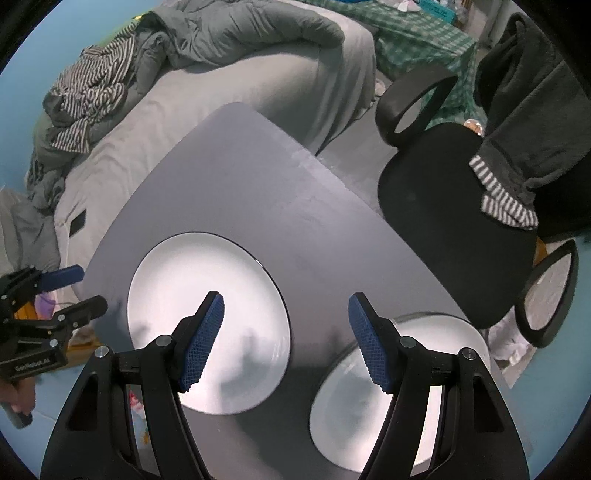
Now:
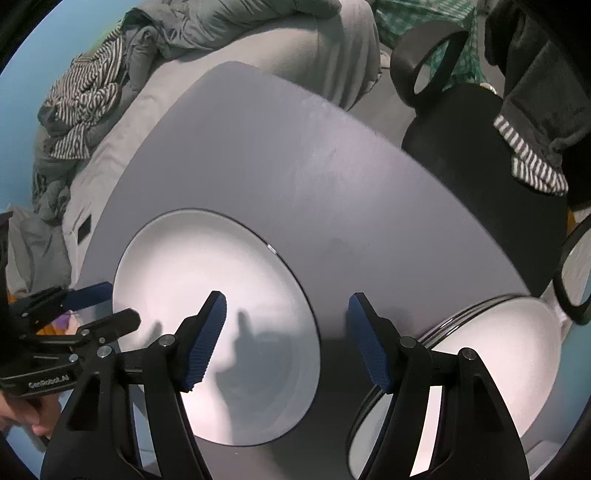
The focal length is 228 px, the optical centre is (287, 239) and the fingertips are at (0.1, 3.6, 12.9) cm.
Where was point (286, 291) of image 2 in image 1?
[268, 299]
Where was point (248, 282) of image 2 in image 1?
[238, 288]
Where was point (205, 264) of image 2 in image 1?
[203, 273]
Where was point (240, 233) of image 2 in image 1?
[234, 250]
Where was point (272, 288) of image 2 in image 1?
[257, 295]
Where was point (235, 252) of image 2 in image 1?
[228, 263]
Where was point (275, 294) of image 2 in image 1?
[259, 300]
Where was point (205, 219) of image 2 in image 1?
[206, 239]
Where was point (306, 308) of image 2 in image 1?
[284, 315]
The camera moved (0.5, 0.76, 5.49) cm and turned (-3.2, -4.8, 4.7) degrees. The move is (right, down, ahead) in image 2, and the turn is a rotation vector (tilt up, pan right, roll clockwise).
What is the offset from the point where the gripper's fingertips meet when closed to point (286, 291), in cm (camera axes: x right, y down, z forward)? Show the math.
Match in image 1: (268, 299)
Lens distortion: small
Corrected for the turn = (268, 299) rotated by (3.2, 4.8, -4.7) degrees = (292, 286)
Disparity in x = 292 - 286 = 6 px, too small to triangulate
Depth by eye: about 12.7 cm
Right of the camera = (x - centre x) * depth / focal length = (286 - 287) * 12.7 / 228 = -0.1 cm
Down from the camera = (y - centre y) * depth / focal length = (291 - 239) * 12.7 / 228 = 2.9 cm
Offset = (right, down, depth) - fingertips = (-0.1, 2.9, 12.7) - (0.1, 3.6, 12.9) = (-0.2, -0.7, -0.2) cm
Between the fingers? yes
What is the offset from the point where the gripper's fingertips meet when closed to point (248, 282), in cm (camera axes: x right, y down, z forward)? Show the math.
Match in image 1: (238, 288)
Lens distortion: too large to triangulate
Depth by eye: about 14.3 cm
Right of the camera = (x - centre x) * depth / focal length = (248 - 287) * 14.3 / 228 = -2.4 cm
Down from the camera = (y - centre y) * depth / focal length = (282 - 239) * 14.3 / 228 = 2.7 cm
Offset = (right, down, depth) - fingertips = (-2.4, 2.7, 14.3) - (0.1, 3.6, 12.9) = (-2.5, -0.9, 1.4) cm
Between the fingers? no
